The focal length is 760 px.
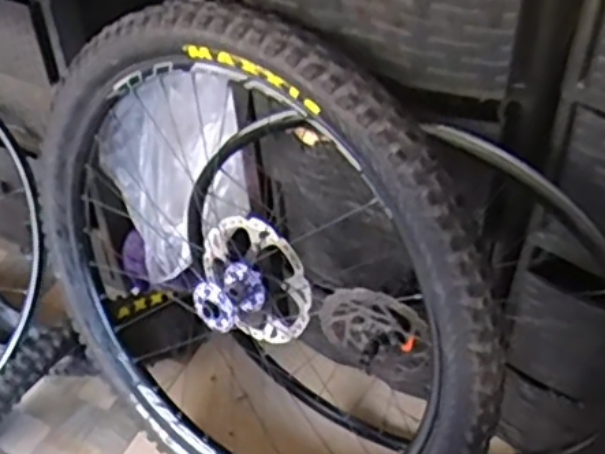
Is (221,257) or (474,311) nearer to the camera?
(474,311)

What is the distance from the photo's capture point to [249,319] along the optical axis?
1.02 m

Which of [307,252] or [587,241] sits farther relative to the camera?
[307,252]

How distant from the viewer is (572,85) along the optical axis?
738 millimetres

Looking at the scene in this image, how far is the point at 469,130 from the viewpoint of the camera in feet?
2.52

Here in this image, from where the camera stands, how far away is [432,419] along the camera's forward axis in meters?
0.81

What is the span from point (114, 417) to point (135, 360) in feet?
0.47

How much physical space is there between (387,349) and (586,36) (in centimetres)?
43.7

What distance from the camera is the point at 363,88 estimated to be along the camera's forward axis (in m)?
0.71

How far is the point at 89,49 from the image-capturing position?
908 millimetres

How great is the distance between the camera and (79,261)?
1.11 meters

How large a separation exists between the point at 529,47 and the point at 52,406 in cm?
96.1

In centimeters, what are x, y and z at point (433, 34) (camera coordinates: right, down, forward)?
(12.0, -17.5, 71.4)

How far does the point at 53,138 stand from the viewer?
102.4 cm

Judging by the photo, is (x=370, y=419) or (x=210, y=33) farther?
(x=370, y=419)

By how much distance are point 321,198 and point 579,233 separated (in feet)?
1.06

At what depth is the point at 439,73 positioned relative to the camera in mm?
743

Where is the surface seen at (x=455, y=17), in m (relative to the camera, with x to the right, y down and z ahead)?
(0.134, -0.184, 0.689)

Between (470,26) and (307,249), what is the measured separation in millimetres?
486

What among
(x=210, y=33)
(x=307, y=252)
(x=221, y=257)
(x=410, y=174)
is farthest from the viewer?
(x=307, y=252)

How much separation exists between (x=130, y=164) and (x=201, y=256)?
173 millimetres

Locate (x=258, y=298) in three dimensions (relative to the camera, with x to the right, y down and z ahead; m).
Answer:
(-0.056, 0.092, 0.971)

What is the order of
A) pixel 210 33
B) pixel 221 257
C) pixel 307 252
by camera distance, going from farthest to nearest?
pixel 307 252 → pixel 221 257 → pixel 210 33
